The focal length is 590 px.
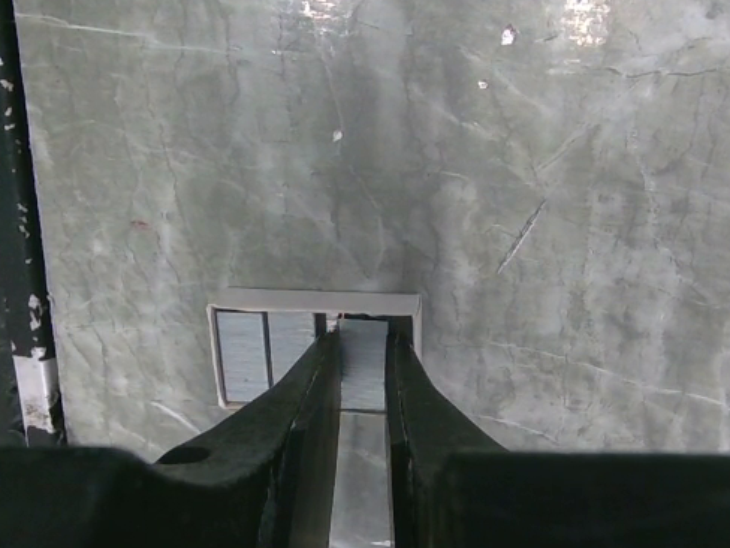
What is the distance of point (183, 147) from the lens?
0.149 m

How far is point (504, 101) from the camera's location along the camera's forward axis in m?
0.133

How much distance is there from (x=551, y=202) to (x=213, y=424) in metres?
0.116

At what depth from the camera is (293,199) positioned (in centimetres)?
14.9

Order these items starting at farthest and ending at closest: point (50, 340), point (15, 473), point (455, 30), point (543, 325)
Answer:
point (50, 340)
point (543, 325)
point (455, 30)
point (15, 473)

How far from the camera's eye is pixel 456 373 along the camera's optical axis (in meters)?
0.159

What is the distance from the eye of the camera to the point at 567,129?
0.133 meters

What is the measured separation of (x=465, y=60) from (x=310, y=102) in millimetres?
37

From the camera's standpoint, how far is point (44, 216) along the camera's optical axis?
0.161m

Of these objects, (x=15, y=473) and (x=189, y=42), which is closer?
(x=15, y=473)

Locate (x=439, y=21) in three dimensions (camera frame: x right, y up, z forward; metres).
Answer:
(0.016, 0.056, 0.130)

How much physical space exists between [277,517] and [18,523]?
0.038m

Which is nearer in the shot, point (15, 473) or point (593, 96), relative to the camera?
point (15, 473)

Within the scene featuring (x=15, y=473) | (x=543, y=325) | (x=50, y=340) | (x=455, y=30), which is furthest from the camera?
(x=50, y=340)

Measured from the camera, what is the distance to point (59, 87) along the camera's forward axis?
148 millimetres

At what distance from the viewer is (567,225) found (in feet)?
0.463

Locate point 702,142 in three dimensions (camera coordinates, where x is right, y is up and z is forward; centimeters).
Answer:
(7.6, 3.0, 13.0)

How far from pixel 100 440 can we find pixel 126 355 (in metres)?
0.034

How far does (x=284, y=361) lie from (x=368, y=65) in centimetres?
7.7

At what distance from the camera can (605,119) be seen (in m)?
0.131

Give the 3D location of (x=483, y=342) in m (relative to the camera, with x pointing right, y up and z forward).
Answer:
(0.032, -0.018, 0.155)

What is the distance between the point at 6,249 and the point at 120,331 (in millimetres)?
38
